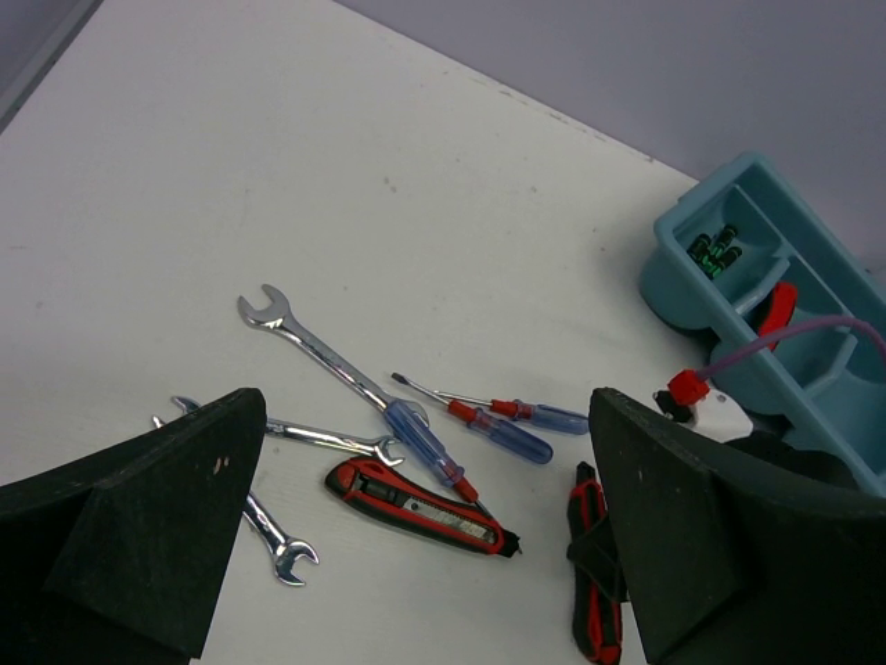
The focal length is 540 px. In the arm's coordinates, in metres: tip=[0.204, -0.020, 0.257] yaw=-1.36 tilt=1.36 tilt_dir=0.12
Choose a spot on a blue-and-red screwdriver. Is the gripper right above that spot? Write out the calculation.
Blue-and-red screwdriver: pixel (493, 428)
Going straight down, the gripper lands at: (289, 524)
Offset right in the picture ≈ 0.161 m
Offset up in the picture ≈ 0.086 m
Picture right, in the arm's axes = (cos(yaw), sin(yaw)) = (cos(-1.36), sin(-1.36)) = (0.209, -0.978)
Picture up, in the arm's axes = (-sin(yaw), cos(yaw)) = (0.978, 0.209)
Move = offset right × picture right + offset up × picture up = 0.161 × (0.209, -0.978) + 0.086 × (0.978, 0.209) = (0.118, -0.139) m
Goal = tip + move = (0.204, -0.020) + (0.118, -0.139) = (0.322, -0.159) m
Length of the move = √(0.118² + (-0.139)²) = 0.182 m
Lined up (within 0.02 m)? 0.182 ≥ 0.02, so no
